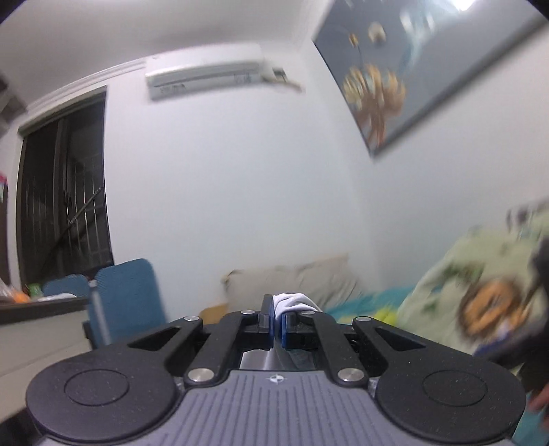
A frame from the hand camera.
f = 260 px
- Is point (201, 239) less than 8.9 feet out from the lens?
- yes
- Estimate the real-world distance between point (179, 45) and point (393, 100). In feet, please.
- about 5.4 feet
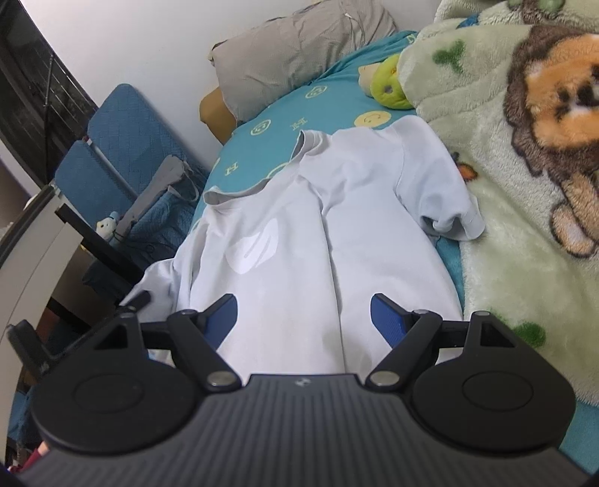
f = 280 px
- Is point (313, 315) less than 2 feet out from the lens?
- yes
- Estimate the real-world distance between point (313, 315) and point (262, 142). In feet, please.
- about 1.9 feet
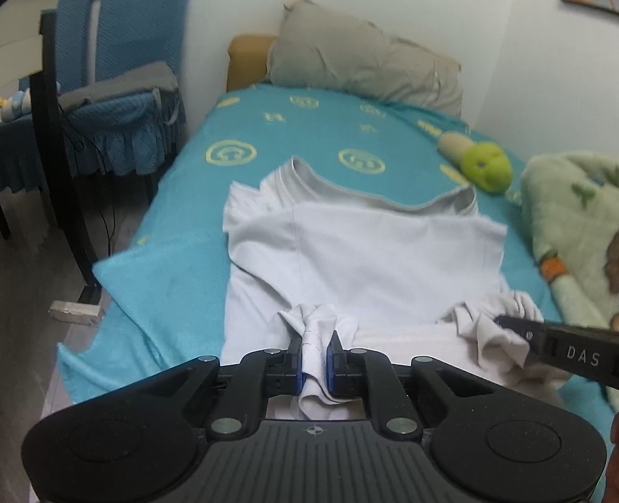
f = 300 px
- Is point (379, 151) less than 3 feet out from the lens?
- yes
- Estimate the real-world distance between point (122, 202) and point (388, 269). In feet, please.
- about 3.4 feet
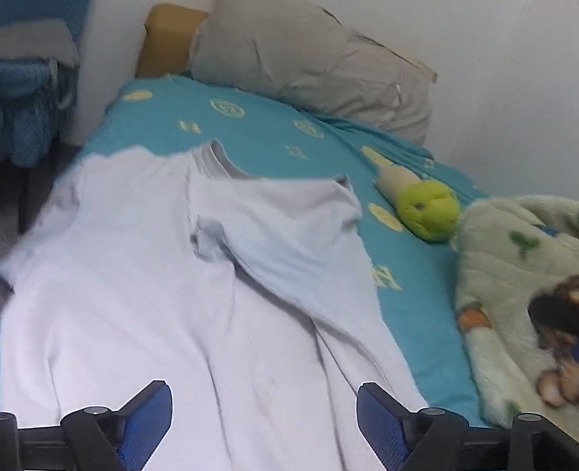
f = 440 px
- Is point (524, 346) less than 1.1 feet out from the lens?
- no
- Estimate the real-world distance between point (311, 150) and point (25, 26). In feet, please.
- about 2.8 feet
